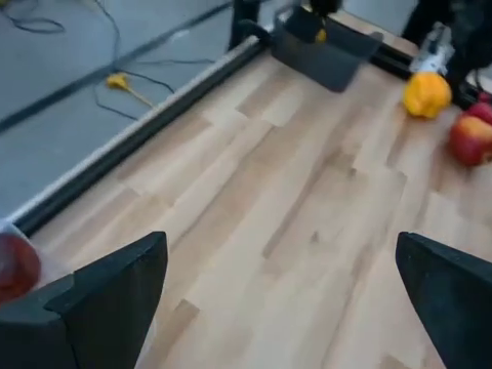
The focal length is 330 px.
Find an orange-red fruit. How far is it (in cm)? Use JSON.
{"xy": [475, 144], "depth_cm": 54.9}
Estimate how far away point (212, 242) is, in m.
0.419
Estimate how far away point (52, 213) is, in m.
0.398
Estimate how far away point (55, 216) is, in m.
0.401
